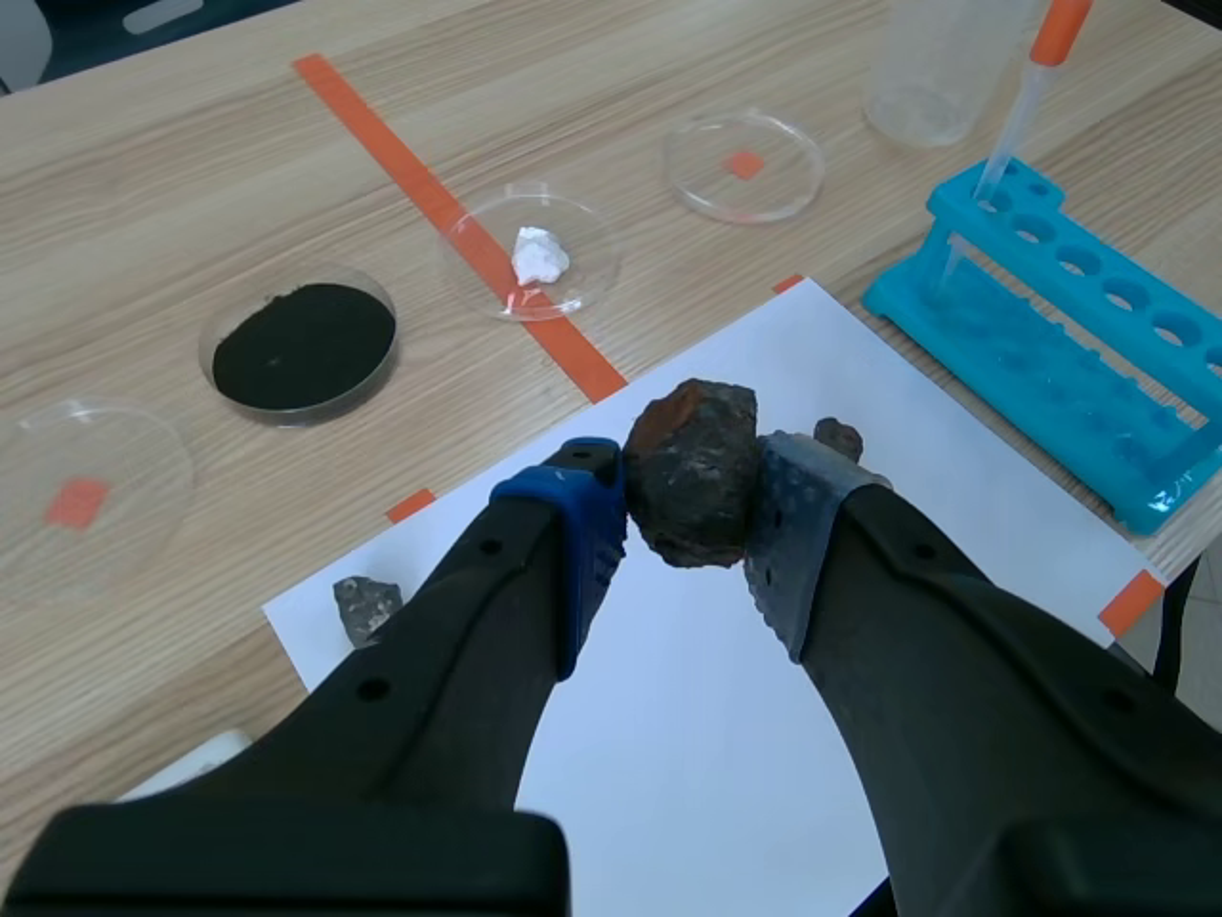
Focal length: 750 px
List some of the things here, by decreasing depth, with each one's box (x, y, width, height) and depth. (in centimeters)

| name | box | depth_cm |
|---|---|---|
| clear petri dish | [664, 109, 161, 115] | 42.5 |
| clear plastic cup | [865, 0, 176, 147] | 40.4 |
| clear petri dish | [439, 181, 182, 140] | 38.4 |
| white powder chunk | [512, 227, 59, 60] | 36.6 |
| black powder | [212, 283, 183, 128] | 34.6 |
| clear petri dish | [199, 266, 200, 160] | 34.6 |
| blue test tube rack | [863, 160, 359, 375] | 31.3 |
| clear petri dish | [0, 399, 193, 207] | 30.8 |
| small gray rock | [332, 577, 71, 71] | 26.8 |
| white paper sheet | [265, 281, 886, 636] | 26.1 |
| plastic pipette | [939, 0, 155, 288] | 25.0 |
| white plastic object | [118, 730, 134, 72] | 24.6 |

